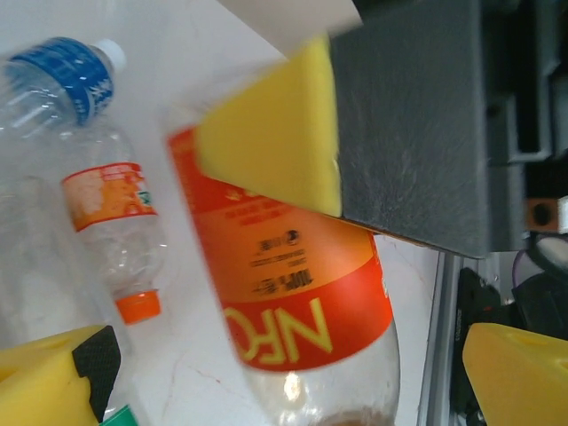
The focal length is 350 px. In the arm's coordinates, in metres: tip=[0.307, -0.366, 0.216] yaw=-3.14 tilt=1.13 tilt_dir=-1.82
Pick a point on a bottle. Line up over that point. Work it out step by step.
Bottle: pixel (105, 190)
Where the gripper would land: (290, 342)
Gap right in the picture: about -0.071 m
Gap up in the picture: about 0.126 m
Picture right, in the arm's axes = (cos(yaw), sin(yaw)) = (cos(-3.14), sin(-3.14)) = (-1.000, -0.002)
Picture up, in the arm's axes = (-sin(yaw), cos(yaw)) = (0.002, -1.000)
Move = gap right * picture right + gap up * picture up = -0.071 * (-1.000, -0.002) + 0.126 * (0.002, -1.000) = (0.071, -0.126) m
Target = tip + move = (0.307, -0.366) + (0.071, -0.126) = (0.378, -0.492) m
Distance to move = sqrt(0.071^2 + (-0.126)^2) = 0.145 m
Lined up already (within 0.02 m)? 0.145 >= 0.02, so no
